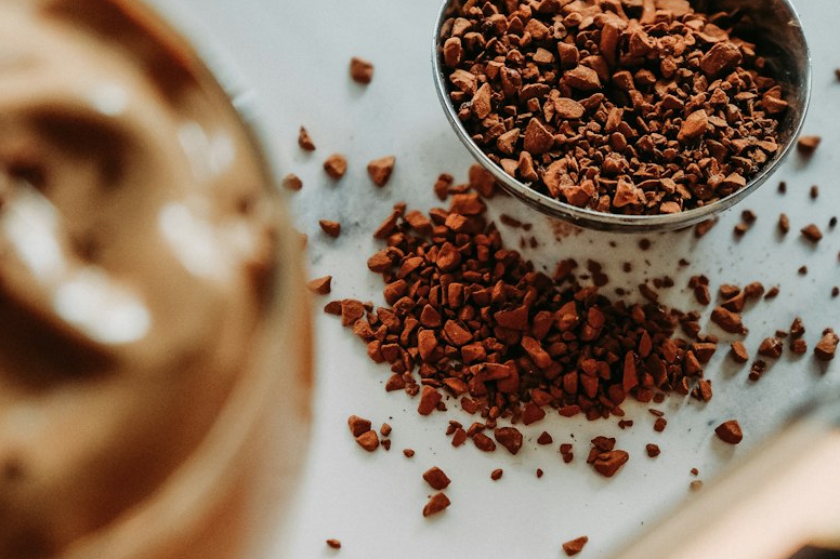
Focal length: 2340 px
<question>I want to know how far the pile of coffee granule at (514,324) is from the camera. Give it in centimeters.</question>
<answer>About 26.2 cm</answer>
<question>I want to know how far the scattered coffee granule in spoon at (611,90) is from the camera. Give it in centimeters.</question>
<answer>About 26.7 cm</answer>
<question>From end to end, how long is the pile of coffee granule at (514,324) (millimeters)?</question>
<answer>About 44 mm</answer>
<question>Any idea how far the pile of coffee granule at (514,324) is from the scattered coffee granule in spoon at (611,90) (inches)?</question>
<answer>About 1.2 in</answer>
